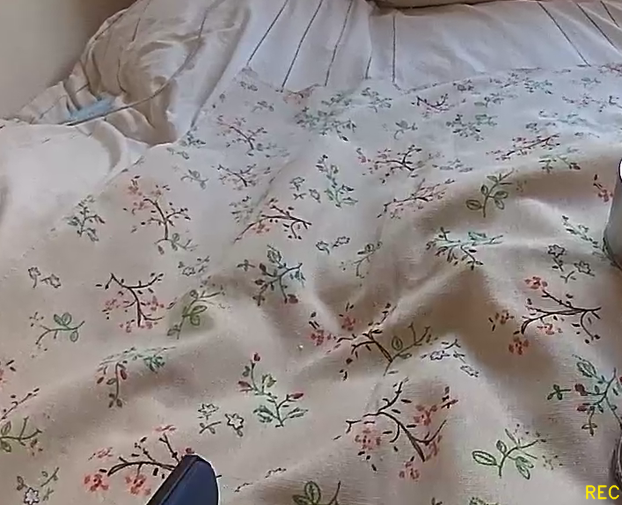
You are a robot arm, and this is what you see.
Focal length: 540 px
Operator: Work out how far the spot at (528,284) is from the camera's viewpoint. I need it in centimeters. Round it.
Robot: 27
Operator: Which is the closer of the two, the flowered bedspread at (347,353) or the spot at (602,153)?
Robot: flowered bedspread at (347,353)
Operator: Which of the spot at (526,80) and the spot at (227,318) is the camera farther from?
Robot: spot at (526,80)
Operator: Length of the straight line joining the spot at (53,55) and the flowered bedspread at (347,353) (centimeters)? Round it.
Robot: 77
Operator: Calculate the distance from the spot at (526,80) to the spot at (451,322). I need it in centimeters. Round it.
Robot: 37
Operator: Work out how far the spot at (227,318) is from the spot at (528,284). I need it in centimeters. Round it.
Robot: 17
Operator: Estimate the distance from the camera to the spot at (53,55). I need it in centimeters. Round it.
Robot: 78
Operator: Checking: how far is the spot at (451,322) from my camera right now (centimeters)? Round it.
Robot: 28
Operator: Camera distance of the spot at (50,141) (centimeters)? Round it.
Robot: 49
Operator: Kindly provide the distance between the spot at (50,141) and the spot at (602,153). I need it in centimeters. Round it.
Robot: 49
